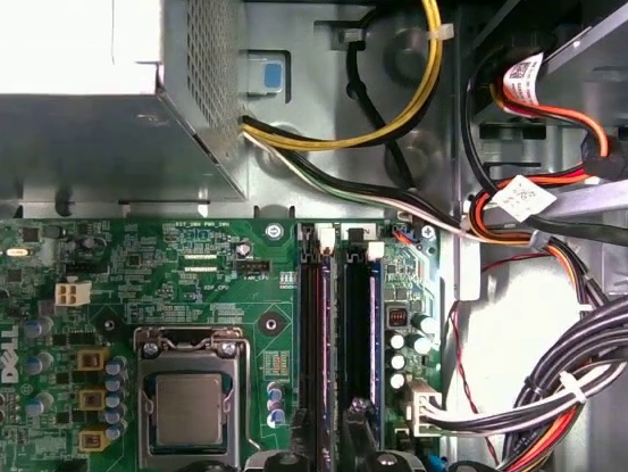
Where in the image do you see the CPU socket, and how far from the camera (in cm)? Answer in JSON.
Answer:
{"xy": [187, 405], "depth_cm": 20.0}

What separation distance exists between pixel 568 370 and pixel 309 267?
0.111 m

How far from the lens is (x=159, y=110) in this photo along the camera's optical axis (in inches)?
3.07

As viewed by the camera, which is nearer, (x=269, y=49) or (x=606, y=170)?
(x=606, y=170)

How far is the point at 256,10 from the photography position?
0.226 meters

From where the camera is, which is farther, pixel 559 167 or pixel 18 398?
pixel 559 167

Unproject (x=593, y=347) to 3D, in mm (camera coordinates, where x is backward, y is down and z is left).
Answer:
(-163, 40, -101)

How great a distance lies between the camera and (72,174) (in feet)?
0.471

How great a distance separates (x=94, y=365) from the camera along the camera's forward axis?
19.7 cm

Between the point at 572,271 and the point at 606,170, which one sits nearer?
the point at 606,170

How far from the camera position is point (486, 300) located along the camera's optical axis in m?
0.233

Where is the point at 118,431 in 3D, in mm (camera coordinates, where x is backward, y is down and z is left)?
(-197, 89, 89)

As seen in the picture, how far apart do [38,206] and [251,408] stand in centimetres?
14.1

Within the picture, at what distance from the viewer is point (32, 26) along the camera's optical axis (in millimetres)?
69

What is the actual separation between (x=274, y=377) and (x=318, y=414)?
0.027 metres

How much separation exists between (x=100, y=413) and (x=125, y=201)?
100 millimetres

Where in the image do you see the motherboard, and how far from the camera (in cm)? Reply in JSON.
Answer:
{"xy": [214, 281], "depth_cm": 21.0}

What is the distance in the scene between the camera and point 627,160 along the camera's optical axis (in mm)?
144

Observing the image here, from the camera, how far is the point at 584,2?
14.4 cm
